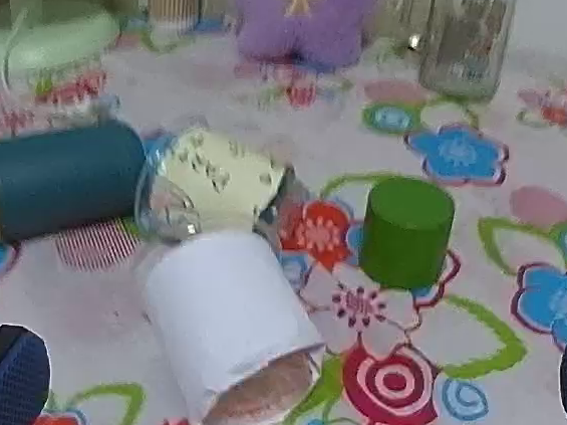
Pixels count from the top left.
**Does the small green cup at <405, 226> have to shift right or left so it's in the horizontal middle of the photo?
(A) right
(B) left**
B

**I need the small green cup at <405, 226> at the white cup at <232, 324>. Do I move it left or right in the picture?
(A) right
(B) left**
B

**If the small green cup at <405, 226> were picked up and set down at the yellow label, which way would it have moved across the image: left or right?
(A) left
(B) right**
A

